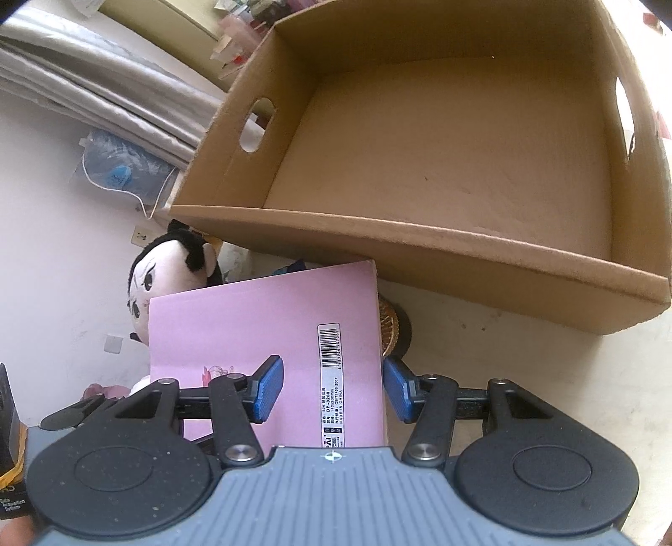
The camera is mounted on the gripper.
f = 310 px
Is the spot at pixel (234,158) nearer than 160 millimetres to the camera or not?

No.

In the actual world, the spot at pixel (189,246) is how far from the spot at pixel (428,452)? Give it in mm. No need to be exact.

The straight-line distance between the spot at pixel (189,246) and the spot at pixel (428,452) is 333 millimetres.

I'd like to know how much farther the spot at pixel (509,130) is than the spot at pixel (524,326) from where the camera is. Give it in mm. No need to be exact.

The additional distance from the camera to the spot at pixel (509,130), beyond the spot at pixel (524,326), is 30 millimetres.

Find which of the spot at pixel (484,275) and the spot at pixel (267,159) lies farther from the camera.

Of the spot at pixel (484,275) and the spot at pixel (267,159), the one with the larger depth is the spot at pixel (267,159).

